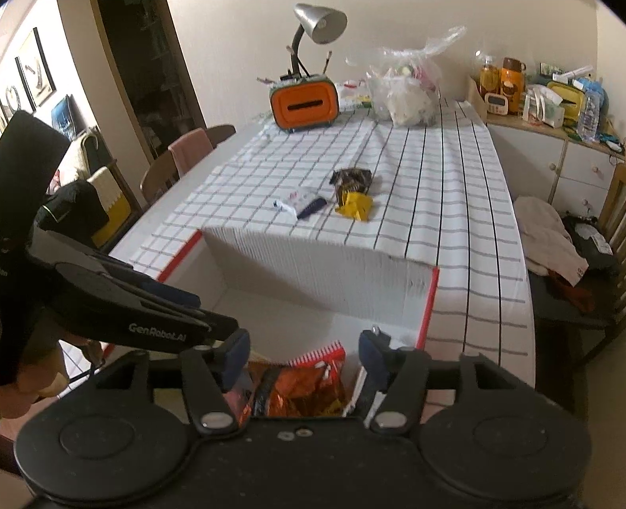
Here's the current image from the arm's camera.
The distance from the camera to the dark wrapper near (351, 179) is 512 millimetres.
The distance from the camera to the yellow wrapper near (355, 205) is 478 millimetres.
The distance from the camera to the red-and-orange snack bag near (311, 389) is 228 millimetres.
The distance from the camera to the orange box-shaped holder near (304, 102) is 756 millimetres.
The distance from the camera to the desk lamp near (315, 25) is 683 millimetres.
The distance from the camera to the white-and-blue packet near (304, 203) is 516 millimetres.
